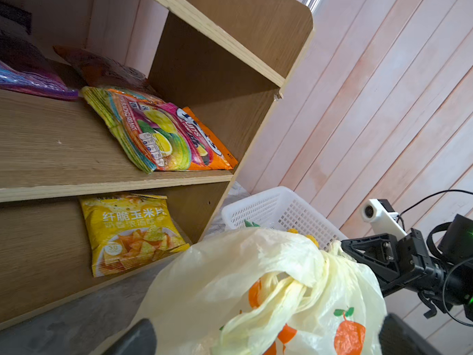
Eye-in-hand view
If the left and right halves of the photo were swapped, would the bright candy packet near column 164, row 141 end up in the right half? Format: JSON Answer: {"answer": "yes"}
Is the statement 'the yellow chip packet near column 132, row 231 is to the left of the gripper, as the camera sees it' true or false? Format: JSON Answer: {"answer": "true"}
